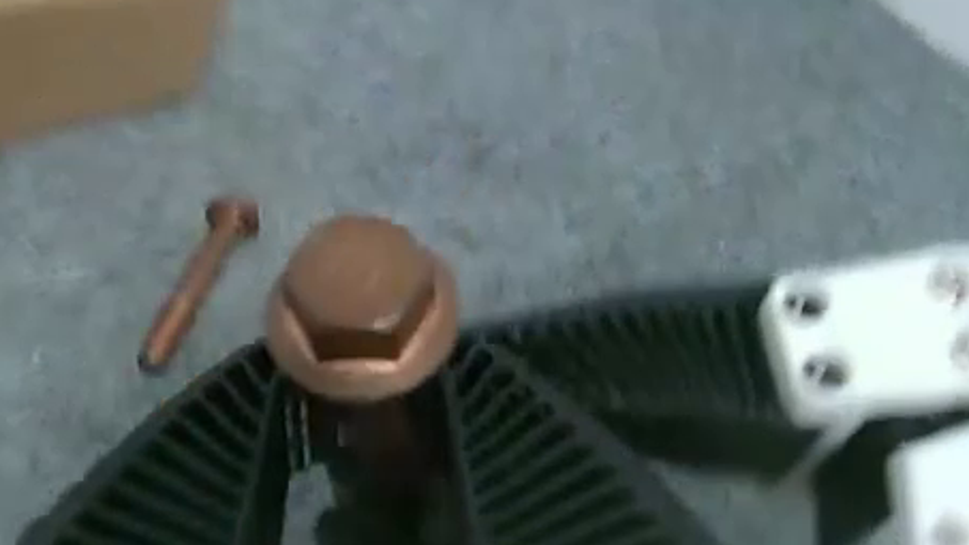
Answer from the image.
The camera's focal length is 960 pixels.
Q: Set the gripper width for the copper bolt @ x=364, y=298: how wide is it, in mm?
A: 22 mm
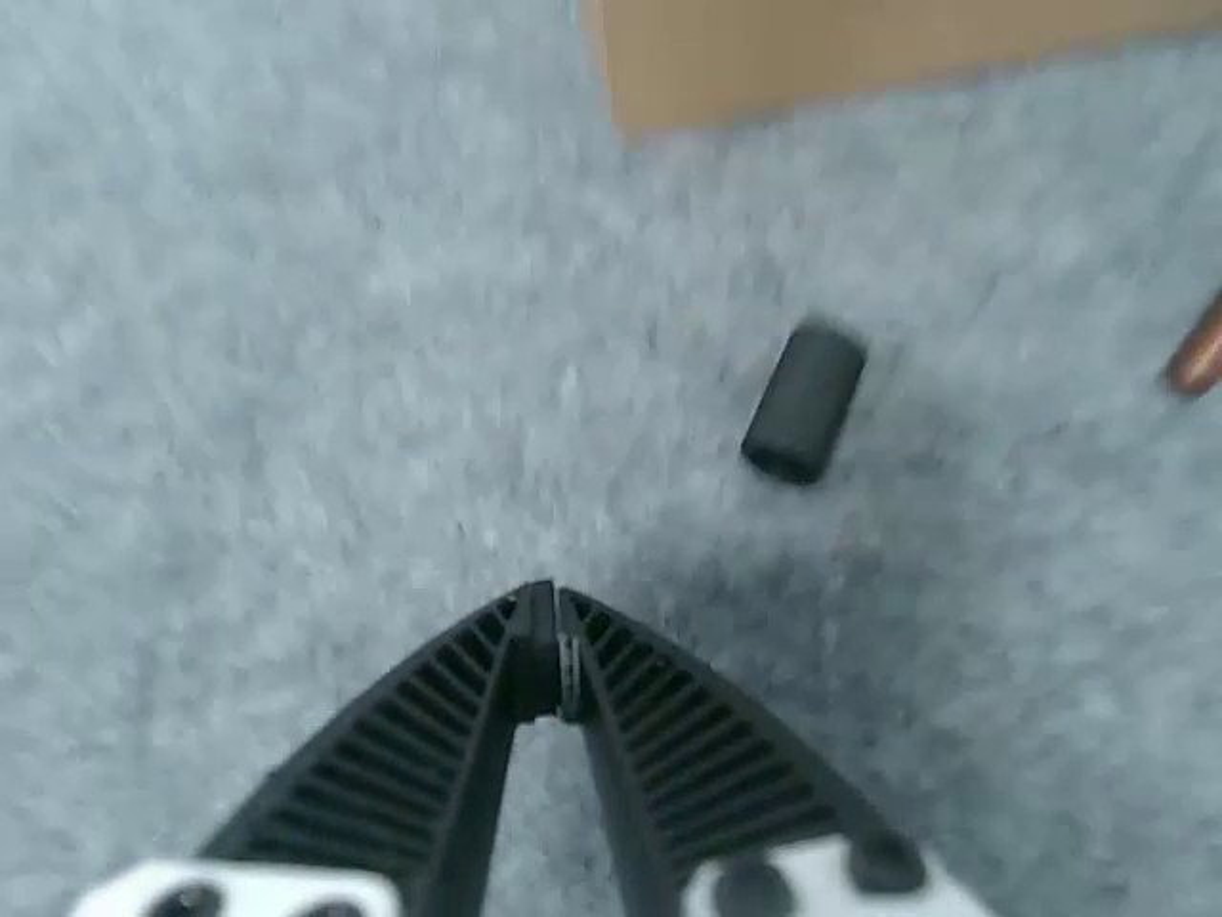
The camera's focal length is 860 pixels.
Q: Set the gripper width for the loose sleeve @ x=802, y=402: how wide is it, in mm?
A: 18 mm
